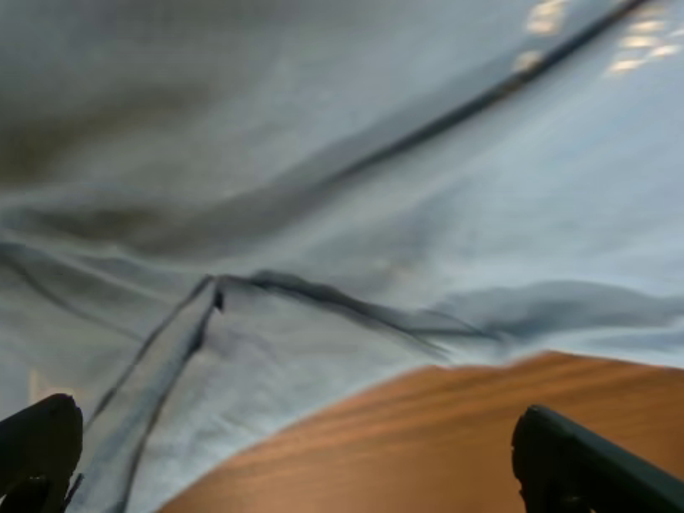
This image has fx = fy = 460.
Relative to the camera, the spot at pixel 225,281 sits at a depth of 6.0 inches.
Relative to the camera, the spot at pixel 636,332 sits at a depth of 8.1 inches.
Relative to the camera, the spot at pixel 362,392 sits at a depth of 7.4 inches.
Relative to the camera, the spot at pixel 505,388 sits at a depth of 8.1 inches.
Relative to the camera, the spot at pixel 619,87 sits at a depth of 5.8 inches.
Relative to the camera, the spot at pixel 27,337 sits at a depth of 5.7 inches.
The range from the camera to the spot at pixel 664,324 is 8.1 inches.
